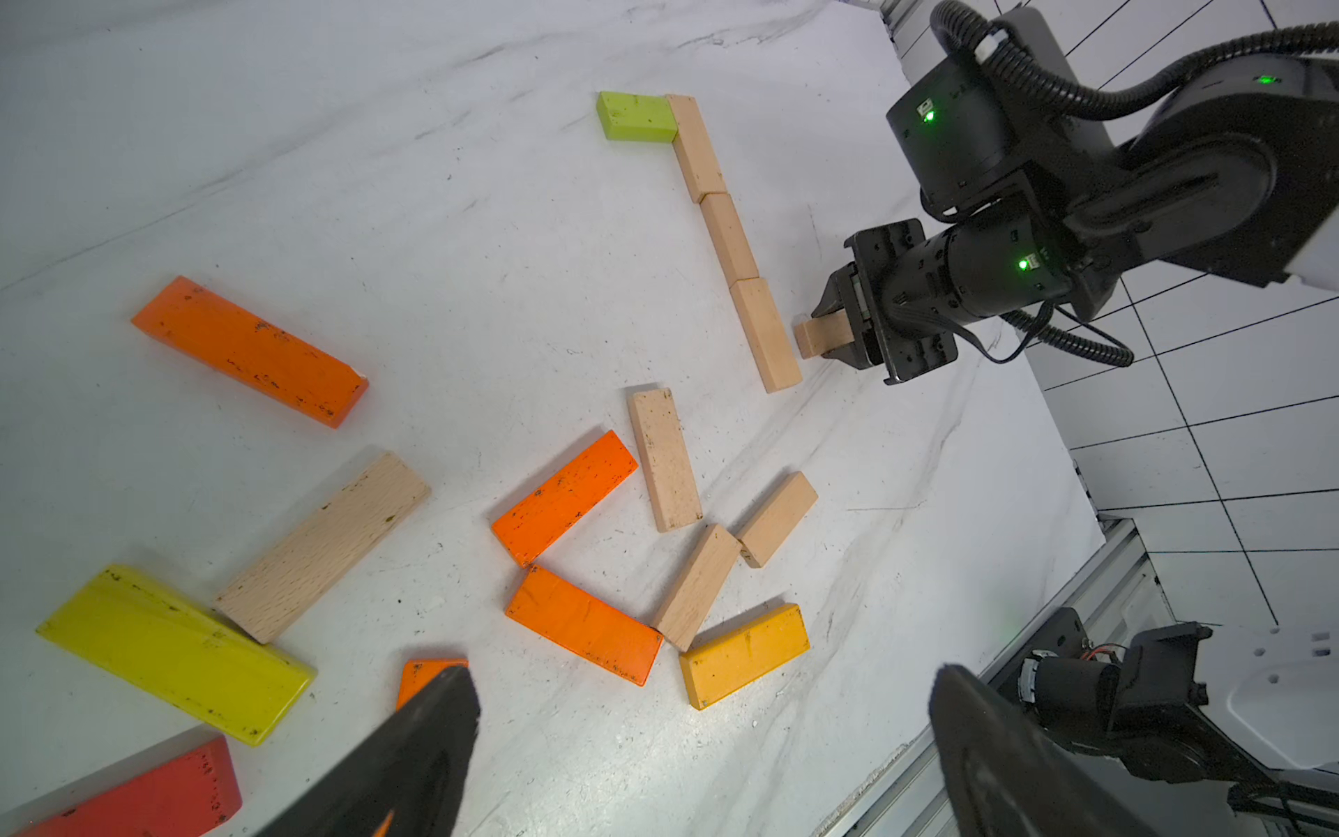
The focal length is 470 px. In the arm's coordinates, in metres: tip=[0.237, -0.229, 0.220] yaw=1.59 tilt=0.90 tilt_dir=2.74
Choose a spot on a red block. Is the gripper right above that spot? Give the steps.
Red block: at (145, 796)
Going straight down, the gripper lands at: (526, 625)
Gap right in the picture ≈ -0.137 m
Gap up in the picture ≈ -0.053 m
Picture right, in the arm's axes = (cos(yaw), sin(yaw)) = (cos(1.59), sin(1.59)) = (-0.019, 1.000)
Picture up, in the arm's axes = (-sin(yaw), cos(yaw)) = (-1.000, -0.019)
Move = gap right × picture right + gap up × picture up = -0.137 × (-0.019, 1.000) + (-0.053) × (-1.000, -0.019) = (0.056, -0.136) m
New position = tip + move = (0.237, -0.229) + (0.056, -0.136) = (0.293, -0.365) m
Length of the move = √(0.056² + (-0.136)²) = 0.147 m
Lined up (within 0.02 m)? 0.147 ≥ 0.02, so no
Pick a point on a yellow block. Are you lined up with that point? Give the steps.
Yellow block: at (174, 652)
Going straight down, the gripper lands at: (526, 625)
Gap right in the picture ≈ -0.140 m
Gap up in the picture ≈ -0.005 m
Picture right, in the arm's axes = (cos(yaw), sin(yaw)) = (cos(1.59), sin(1.59)) = (-0.019, 1.000)
Picture up, in the arm's axes = (-sin(yaw), cos(yaw)) = (-1.000, -0.019)
Move = gap right × picture right + gap up × picture up = -0.140 × (-0.019, 1.000) + (-0.005) × (-1.000, -0.019) = (0.008, -0.140) m
New position = tip + move = (0.237, -0.229) + (0.008, -0.140) = (0.245, -0.369) m
Length of the move = √(0.008² + (-0.140)²) = 0.140 m
Lined up (within 0.02 m)? 0.140 ≥ 0.02, so no
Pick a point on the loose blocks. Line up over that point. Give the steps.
Loose blocks: at (573, 495)
Going straight down, the gripper lands at: (526, 625)
Gap right in the picture ≈ 0.019 m
Gap up in the picture ≈ 0.068 m
Picture right, in the arm's axes = (cos(yaw), sin(yaw)) = (cos(1.59), sin(1.59)) = (-0.019, 1.000)
Picture up, in the arm's axes = (-sin(yaw), cos(yaw)) = (-1.000, -0.019)
Move = gap right × picture right + gap up × picture up = 0.019 × (-0.019, 1.000) + 0.068 × (-1.000, -0.019) = (-0.068, 0.018) m
New position = tip + move = (0.237, -0.229) + (-0.068, 0.018) = (0.169, -0.211) m
Length of the move = √((-0.068)² + 0.018²) = 0.070 m
Lined up to begin with (within 0.02 m)? 0.070 ≥ 0.02, so no
